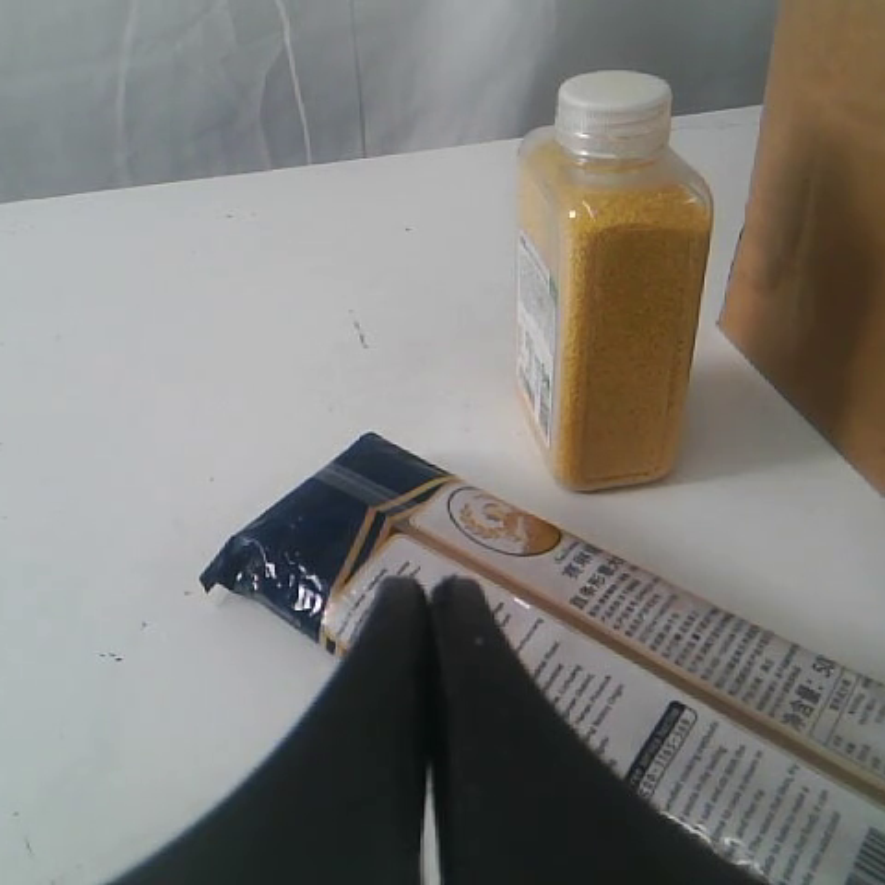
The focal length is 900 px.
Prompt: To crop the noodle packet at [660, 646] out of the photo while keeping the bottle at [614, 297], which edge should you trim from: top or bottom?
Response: bottom

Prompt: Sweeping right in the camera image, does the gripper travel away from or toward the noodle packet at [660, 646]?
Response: toward

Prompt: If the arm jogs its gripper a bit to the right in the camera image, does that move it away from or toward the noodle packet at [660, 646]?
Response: toward

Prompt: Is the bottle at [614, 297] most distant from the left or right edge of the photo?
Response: left

